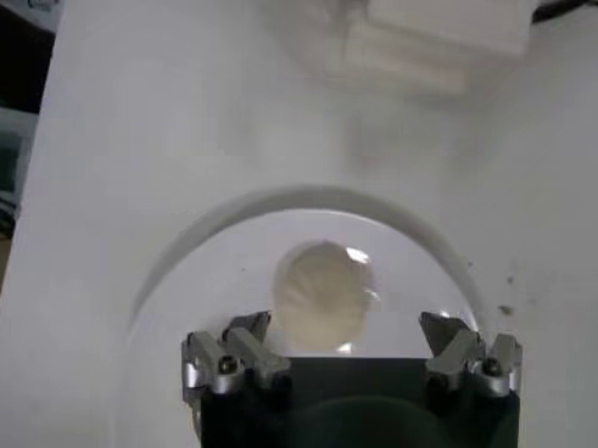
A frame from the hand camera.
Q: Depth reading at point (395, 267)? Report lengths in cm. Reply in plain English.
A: About 33.7 centimeters from the camera.
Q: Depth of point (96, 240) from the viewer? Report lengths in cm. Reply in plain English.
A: That's 34.5 centimeters.
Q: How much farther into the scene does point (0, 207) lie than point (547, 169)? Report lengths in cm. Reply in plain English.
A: I'd say 47.6 centimeters.
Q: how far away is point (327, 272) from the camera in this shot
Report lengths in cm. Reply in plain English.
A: About 34.1 centimeters from the camera.
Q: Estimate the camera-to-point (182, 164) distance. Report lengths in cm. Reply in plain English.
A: Its depth is about 35.1 centimeters.
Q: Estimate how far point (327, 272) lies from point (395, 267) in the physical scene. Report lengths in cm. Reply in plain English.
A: Looks like 5.9 centimeters.
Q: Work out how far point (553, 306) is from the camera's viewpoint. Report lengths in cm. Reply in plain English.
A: Point (553, 306) sits about 36.0 centimeters away.
